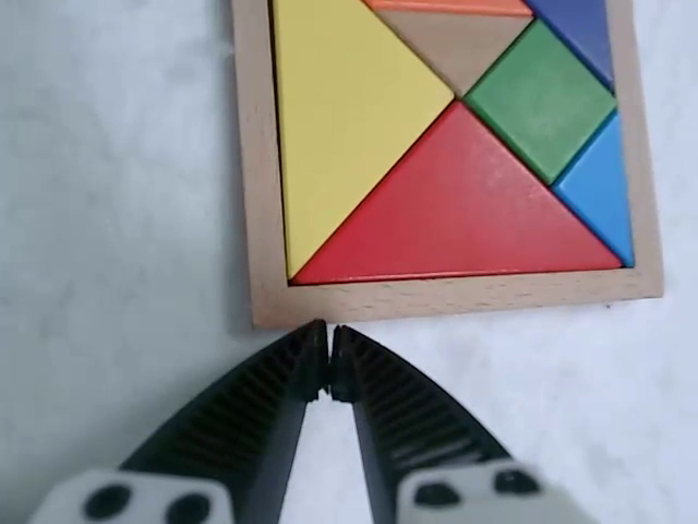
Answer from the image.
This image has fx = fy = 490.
Query: Find the depth of the tray at (458, 297). Report lengths in m. Roughly is fine.
Result: Approximately 0.14 m.
Query: From this vantage point, how far off is the red triangle at (458, 207) (m)? Roughly is fine.
Result: Approximately 0.14 m.
Query: How far is it from the tray at (458, 297) over to the red triangle at (458, 207) (m)? Roughly is fine.
Result: Approximately 0.03 m.
Query: Now find how far the yellow triangle at (338, 120) is from the green square at (540, 98). Report lengths in m. Roughly is fine.
Result: Approximately 0.06 m.
Query: Distance of the blue triangle at (605, 191) from camera < 0.4 m? Reply YES or NO.
Result: YES.
